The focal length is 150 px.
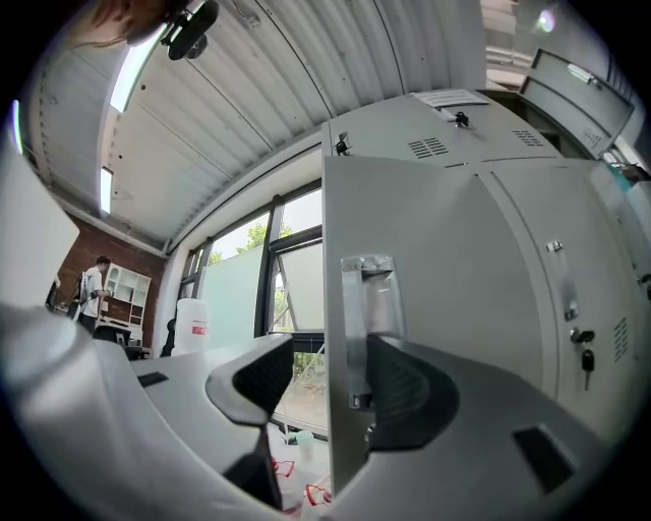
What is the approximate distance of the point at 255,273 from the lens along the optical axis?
1.480 metres

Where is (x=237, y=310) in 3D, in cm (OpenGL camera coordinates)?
(-96.3, -51.6, -143.2)

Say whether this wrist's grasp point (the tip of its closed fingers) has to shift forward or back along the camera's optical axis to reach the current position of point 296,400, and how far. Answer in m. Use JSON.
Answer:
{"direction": "forward", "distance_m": 0.772}

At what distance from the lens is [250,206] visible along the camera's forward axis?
1.808 meters

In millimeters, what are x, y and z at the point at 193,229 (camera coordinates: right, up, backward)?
(-2421, 574, -2192)

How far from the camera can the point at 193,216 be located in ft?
7.029

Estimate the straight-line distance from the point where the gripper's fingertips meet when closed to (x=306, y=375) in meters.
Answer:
1.105

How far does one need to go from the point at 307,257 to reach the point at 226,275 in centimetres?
124.2

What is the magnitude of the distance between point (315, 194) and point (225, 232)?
65.32 inches

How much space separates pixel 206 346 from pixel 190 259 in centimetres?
267.3

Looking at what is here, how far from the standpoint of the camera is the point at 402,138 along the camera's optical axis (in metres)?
0.271

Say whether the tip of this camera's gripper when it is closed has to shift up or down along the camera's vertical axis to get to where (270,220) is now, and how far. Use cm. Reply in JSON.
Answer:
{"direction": "up", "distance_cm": 49.0}

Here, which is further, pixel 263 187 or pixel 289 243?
pixel 263 187

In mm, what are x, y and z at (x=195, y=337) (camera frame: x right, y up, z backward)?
(-983, -557, -851)

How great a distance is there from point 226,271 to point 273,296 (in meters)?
1.012

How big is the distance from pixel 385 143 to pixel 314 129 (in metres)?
1.384

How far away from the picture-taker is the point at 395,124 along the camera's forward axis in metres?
0.301

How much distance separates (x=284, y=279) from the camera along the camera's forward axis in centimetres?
132.6

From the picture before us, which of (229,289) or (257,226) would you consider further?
(257,226)

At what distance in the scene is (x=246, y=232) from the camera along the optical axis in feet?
6.130

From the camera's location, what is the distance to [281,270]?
53.93 inches

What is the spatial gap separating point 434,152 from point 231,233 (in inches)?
99.36

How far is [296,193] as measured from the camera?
5.368 ft

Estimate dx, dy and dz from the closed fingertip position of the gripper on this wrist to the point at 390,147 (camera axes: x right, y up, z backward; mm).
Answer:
(139, 302, -170)

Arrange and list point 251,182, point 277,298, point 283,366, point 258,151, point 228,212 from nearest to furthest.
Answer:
point 283,366
point 277,298
point 258,151
point 251,182
point 228,212

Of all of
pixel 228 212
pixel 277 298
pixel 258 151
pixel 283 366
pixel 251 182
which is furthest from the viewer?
pixel 228 212

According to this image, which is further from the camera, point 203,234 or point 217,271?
point 203,234
